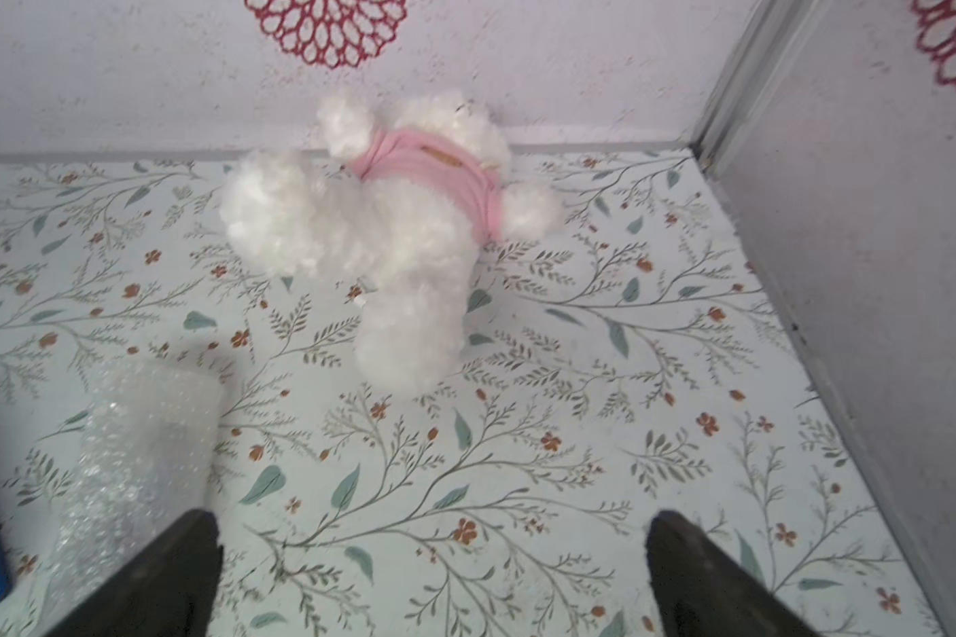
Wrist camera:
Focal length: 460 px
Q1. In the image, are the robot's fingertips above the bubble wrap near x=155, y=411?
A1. no

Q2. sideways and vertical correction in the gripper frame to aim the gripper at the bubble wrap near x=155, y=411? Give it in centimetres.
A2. 20.0 centimetres to the left, 13.4 centimetres down

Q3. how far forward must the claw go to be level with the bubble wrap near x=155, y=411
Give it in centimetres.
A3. 18.7 centimetres

